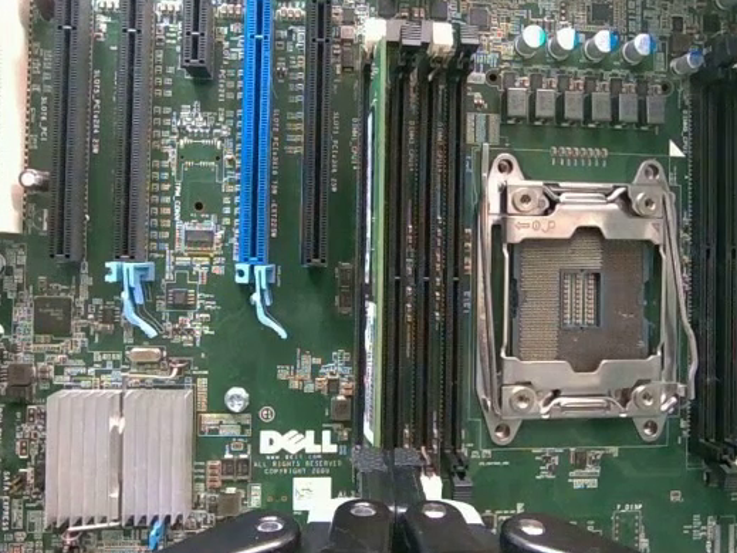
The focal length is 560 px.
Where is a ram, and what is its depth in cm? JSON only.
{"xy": [369, 236], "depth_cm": 18.2}
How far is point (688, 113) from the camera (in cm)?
21.0
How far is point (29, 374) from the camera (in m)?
0.186
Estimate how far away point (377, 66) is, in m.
0.176
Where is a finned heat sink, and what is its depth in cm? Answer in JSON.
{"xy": [118, 458], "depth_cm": 18.1}
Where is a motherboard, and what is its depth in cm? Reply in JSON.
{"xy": [277, 377], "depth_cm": 19.4}
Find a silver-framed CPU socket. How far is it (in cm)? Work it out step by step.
Pixel: (581, 287)
Opposite edges: (477, 297), (682, 297)
Apparent span = 682 - 477 = 205 px
Physical span ≈ 7.8 cm
Distance = focal length * physical span / apparent span = 560 * 7.8 / 205 = 21.3 cm
